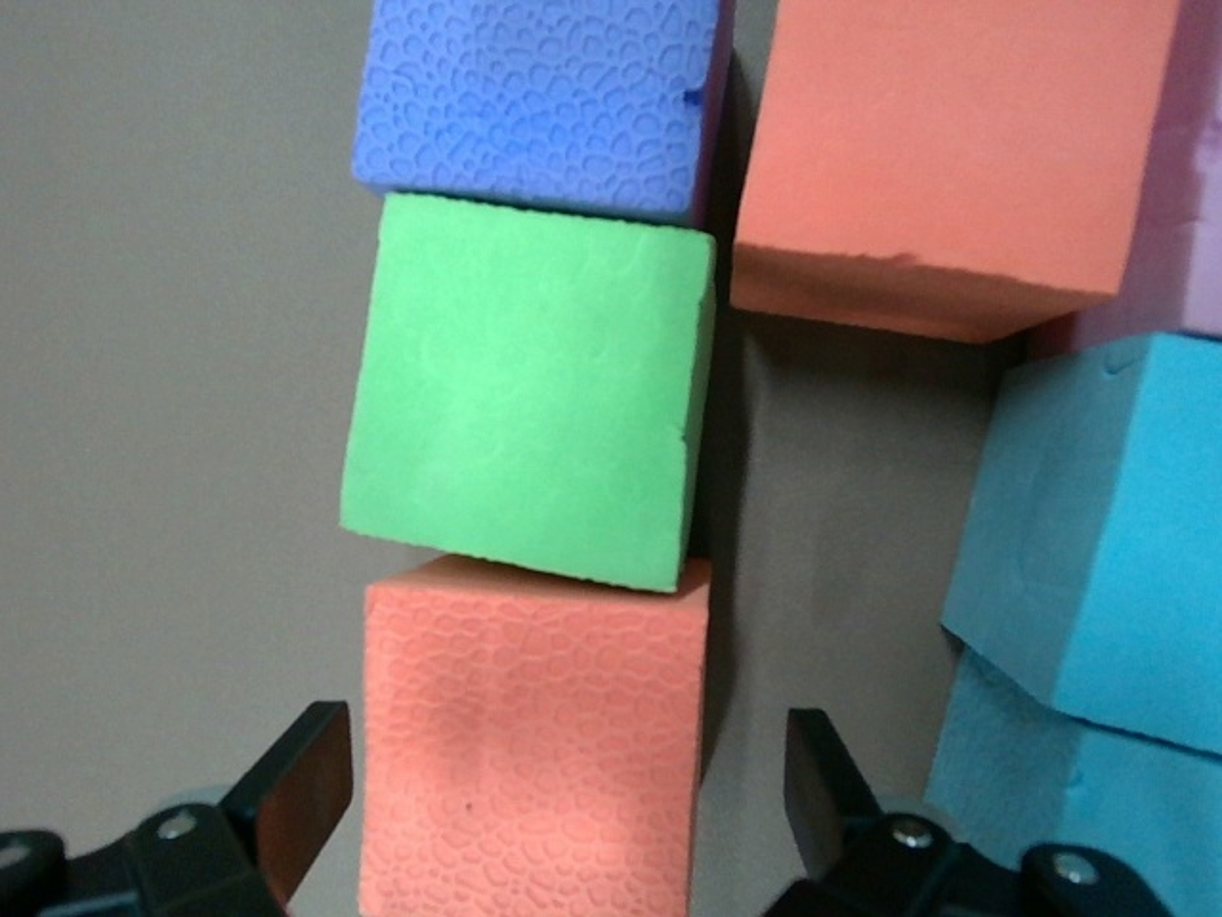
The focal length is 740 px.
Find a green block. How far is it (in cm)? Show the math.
Pixel: (527, 411)
Edges: (508, 559), (557, 215)
Apparent size = √((557 - 508)² + (559 - 215)²) = 347 px
Physical size ≈ 5.7 cm
Distance = focal length × physical size / apparent size = 740 × 5.7 / 347 = 12.2 cm
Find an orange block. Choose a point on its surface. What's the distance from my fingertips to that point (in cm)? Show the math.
Where the fingertips would meet: at (570, 746), depth ≈ 16.4 cm
Orange block: at (948, 157), depth ≈ 11.3 cm
Ahead = object depth - fingertip depth = 11.3 - 16.4 = -5.1 cm
Right of the fingertips ≈ 6.1 cm
Down from the fingertips ≈ -11.0 cm
Distance = √(ahead² + right² + down²) = √((-5.1)² + 6.1² + (-11.0)²) = 13.6 cm
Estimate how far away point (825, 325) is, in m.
0.17
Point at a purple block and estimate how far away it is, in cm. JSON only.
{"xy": [1173, 276], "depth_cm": 11.6}
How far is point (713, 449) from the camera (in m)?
0.18
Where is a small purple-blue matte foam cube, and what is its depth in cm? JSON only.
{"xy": [575, 106], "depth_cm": 12.1}
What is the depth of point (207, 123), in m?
0.19
